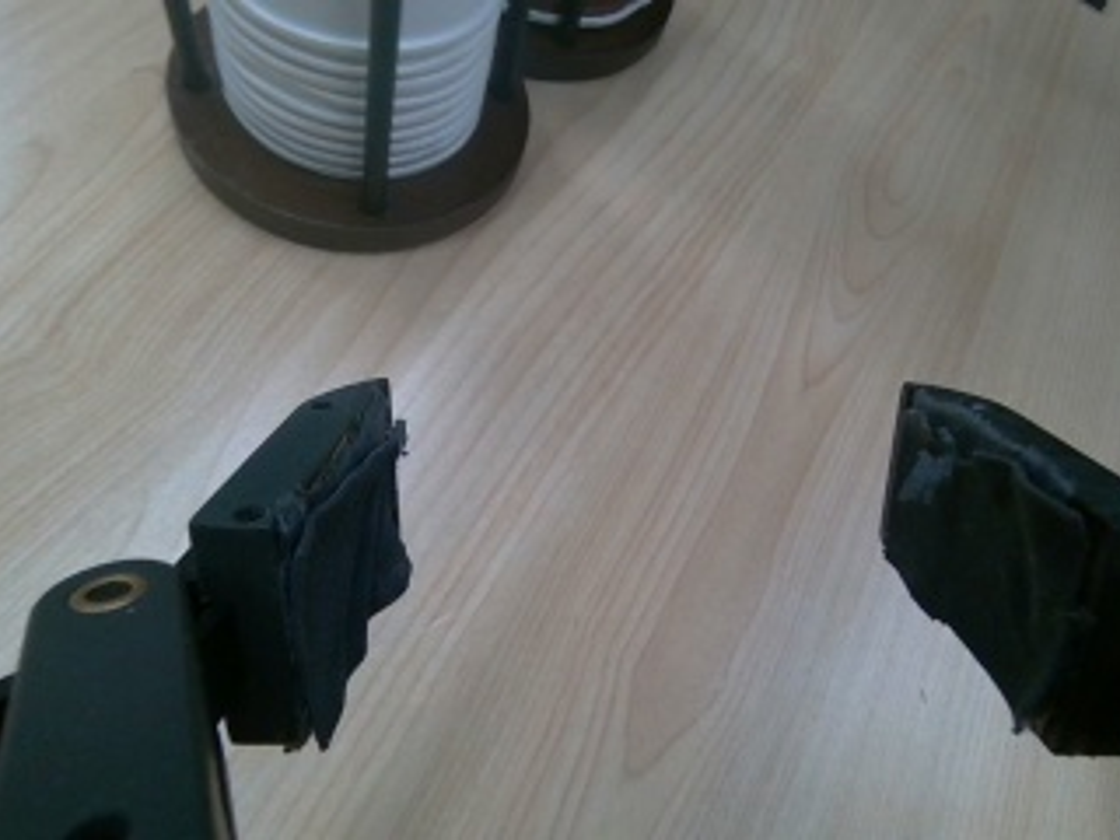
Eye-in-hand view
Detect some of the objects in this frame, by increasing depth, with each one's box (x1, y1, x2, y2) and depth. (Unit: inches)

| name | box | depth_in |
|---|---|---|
| white plate stack | [210, 0, 500, 178] | 7.3 |
| round dark plate rack | [164, 0, 528, 252] | 8.3 |
| round dark plate rack | [522, 0, 676, 80] | 10.4 |

